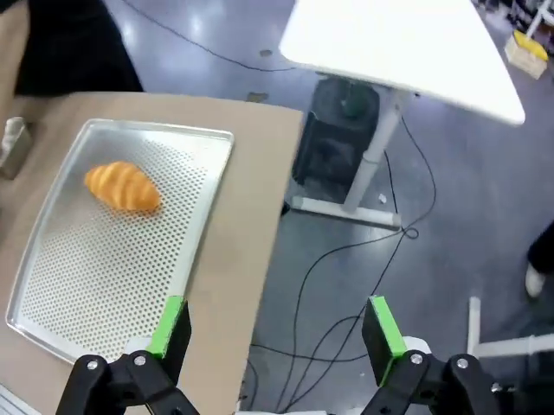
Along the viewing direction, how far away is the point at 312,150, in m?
about 1.280 m

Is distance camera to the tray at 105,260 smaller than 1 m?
yes

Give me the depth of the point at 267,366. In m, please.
about 1.155 m

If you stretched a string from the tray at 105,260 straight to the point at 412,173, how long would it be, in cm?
about 148.7 cm

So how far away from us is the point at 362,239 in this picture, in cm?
about 137.3 cm

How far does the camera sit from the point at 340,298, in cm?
about 126.6 cm

